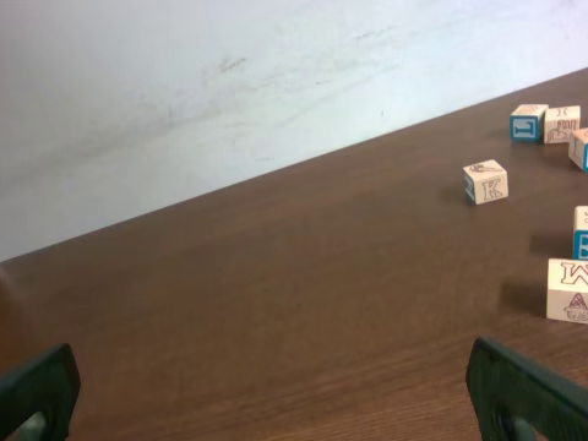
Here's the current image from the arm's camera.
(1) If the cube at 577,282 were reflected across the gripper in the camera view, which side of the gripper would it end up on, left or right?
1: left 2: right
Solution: 1
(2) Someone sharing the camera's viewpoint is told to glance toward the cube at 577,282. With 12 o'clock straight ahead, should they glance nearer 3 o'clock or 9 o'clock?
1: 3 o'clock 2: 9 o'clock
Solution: 1
